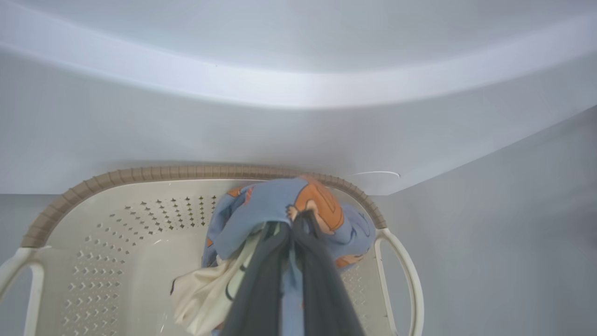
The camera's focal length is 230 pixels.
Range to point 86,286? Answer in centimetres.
18.6
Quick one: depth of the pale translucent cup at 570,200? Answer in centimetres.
not in frame
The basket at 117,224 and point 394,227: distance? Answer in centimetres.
38.6
